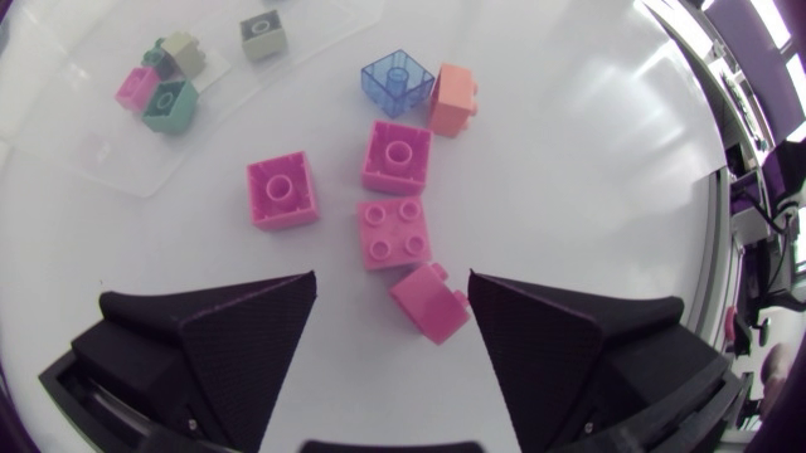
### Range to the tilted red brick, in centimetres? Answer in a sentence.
The tilted red brick sits about 11.2 centimeters away.

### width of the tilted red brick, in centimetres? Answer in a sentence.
It measures about 2.1 centimeters.

